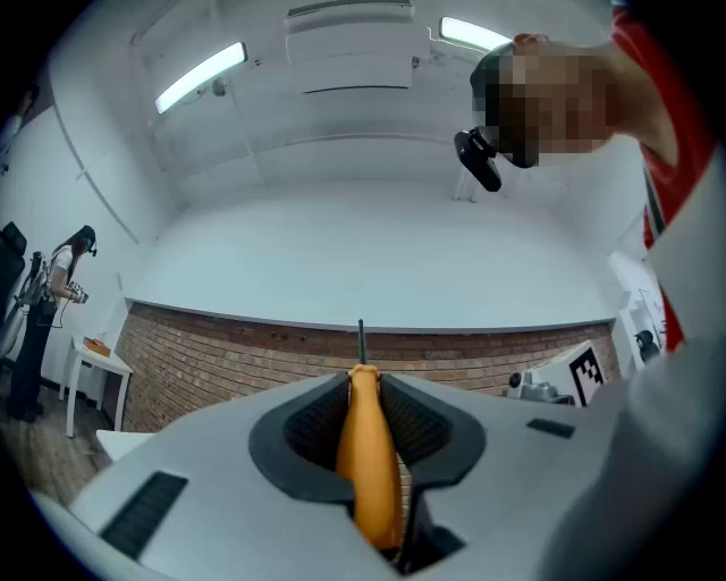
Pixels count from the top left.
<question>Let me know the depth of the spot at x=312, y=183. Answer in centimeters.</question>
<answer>Close to 173.3 cm.</answer>
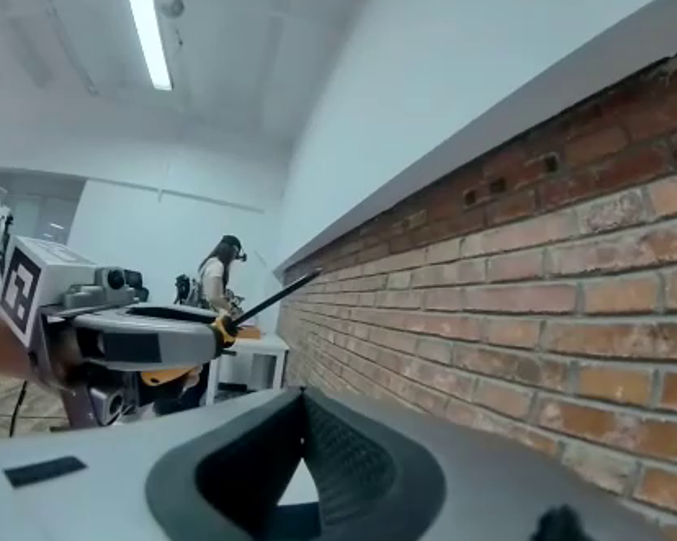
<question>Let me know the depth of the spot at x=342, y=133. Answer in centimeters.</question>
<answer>Close to 109.0 cm.</answer>
